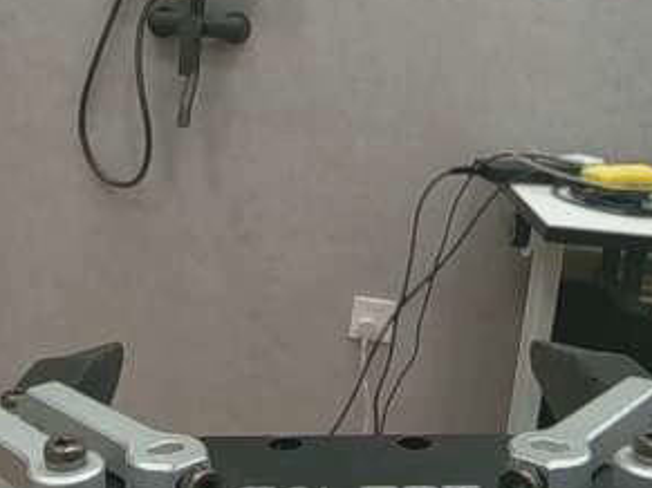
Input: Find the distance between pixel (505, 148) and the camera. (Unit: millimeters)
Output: 1724 millimeters
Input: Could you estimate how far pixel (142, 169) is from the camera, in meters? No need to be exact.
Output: 1.69 meters
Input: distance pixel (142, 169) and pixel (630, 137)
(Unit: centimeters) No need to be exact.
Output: 94 centimeters
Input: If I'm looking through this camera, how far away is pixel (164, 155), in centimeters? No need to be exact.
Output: 173 centimeters
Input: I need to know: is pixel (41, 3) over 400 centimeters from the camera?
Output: no
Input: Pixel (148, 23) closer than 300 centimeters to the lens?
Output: yes
